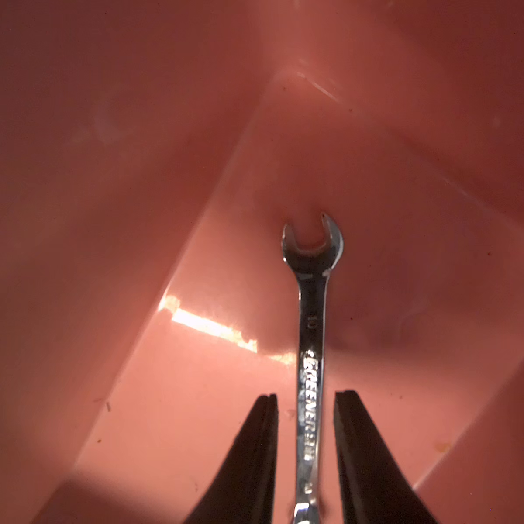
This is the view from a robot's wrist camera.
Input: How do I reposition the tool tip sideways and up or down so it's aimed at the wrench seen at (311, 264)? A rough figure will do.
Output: left 0 cm and up 4 cm
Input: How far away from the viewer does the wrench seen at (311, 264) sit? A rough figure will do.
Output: about 10 cm
